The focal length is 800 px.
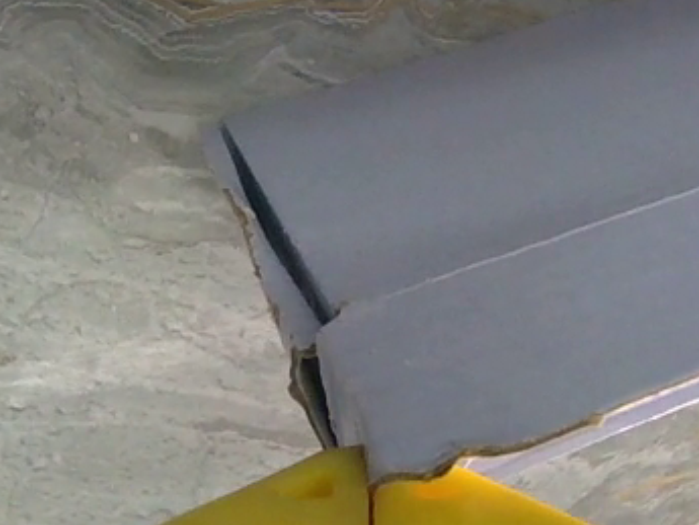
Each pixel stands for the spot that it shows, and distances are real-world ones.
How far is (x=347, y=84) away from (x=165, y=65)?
0.051m

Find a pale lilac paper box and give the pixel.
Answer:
[608,213]

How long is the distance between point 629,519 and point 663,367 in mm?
251

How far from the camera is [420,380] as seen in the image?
9.2 cm

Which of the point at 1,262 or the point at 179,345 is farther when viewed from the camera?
the point at 179,345

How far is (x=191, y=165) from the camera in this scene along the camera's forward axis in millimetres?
224

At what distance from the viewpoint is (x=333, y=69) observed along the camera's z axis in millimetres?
225

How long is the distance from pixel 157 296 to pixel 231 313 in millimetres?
23

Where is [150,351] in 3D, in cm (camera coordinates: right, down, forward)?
(-5.9, 2.6, 24.0)

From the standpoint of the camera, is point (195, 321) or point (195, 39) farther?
point (195, 321)

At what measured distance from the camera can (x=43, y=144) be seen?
21.2 centimetres

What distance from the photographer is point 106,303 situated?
232 millimetres

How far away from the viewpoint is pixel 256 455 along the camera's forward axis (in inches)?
10.32

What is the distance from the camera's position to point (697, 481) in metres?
0.319

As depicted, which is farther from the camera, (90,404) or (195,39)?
(90,404)

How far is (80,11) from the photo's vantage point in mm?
202

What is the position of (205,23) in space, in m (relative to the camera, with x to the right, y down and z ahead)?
(-0.039, -0.065, 0.211)

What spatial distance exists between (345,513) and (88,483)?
197mm
